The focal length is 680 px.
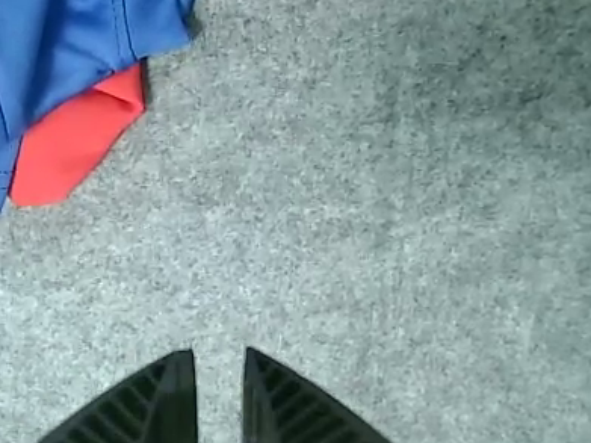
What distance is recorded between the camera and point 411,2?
0.230 m

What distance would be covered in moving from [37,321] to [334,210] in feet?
0.410

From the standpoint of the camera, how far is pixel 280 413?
10.9 centimetres

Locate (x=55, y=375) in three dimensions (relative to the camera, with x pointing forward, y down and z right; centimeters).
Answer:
(26.3, 6.2, -9.6)

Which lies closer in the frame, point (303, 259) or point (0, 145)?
point (0, 145)

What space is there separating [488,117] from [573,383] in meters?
0.095

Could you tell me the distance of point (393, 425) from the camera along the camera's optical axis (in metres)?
0.250

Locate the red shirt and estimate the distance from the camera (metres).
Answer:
[71, 141], 0.236 metres

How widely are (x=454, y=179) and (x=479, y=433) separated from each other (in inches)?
3.56

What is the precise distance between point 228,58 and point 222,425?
0.137 m

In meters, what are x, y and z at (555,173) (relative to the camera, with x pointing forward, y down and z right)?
(0.234, -0.015, 0.084)

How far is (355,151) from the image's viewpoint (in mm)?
239

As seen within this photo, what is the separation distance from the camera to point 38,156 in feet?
0.773

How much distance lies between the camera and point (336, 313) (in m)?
0.247

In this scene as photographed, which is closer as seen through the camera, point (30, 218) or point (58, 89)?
point (58, 89)

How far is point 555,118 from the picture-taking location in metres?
0.231

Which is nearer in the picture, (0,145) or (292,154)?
(0,145)

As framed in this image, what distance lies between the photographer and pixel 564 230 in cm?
23.6
